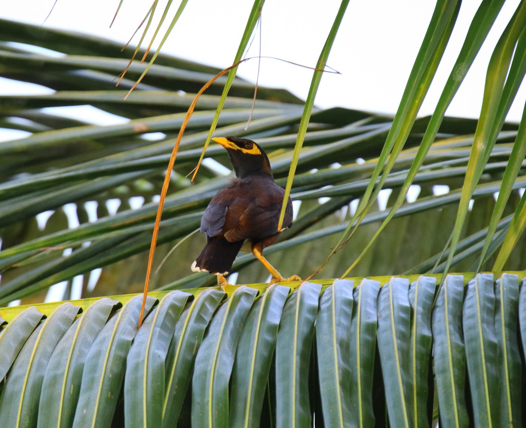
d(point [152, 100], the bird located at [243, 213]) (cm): 18.4
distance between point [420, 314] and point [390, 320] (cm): 2.9
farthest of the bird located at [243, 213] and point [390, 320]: bird located at [243, 213]
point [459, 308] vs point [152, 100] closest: point [459, 308]
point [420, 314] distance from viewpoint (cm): 82.6
